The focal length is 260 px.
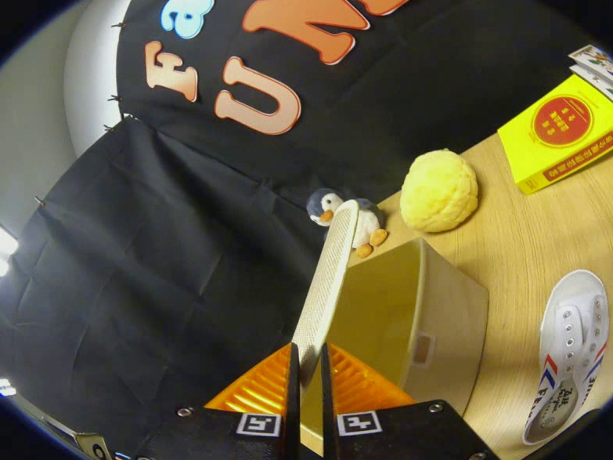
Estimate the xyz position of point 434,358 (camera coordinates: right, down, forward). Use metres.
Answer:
(0.113, 0.129, 0.180)

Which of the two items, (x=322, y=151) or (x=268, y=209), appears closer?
(x=322, y=151)

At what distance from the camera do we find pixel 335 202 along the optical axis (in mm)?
616

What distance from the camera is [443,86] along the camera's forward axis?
17.44 inches

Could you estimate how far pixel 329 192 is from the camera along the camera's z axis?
2.033ft

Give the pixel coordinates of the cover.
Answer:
(562, 135)

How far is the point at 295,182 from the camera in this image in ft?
3.460

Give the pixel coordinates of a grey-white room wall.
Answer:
[10, 159]

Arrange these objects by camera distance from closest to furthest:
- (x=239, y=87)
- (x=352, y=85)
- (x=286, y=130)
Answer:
(x=352, y=85)
(x=239, y=87)
(x=286, y=130)

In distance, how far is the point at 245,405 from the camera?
7.6 cm

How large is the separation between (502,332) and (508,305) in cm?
4.3

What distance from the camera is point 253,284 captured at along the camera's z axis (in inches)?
40.43

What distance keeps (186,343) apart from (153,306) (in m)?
0.207

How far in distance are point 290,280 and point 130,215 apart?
796 millimetres

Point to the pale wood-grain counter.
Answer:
(550, 222)

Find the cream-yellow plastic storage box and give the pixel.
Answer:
[425, 316]

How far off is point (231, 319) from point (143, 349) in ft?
1.298

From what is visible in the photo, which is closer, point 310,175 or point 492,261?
point 492,261

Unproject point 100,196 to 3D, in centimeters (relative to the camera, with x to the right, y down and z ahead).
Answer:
(-95.7, -19.2, 90.2)

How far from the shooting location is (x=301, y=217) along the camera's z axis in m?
1.147

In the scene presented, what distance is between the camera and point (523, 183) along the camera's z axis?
0.280 m
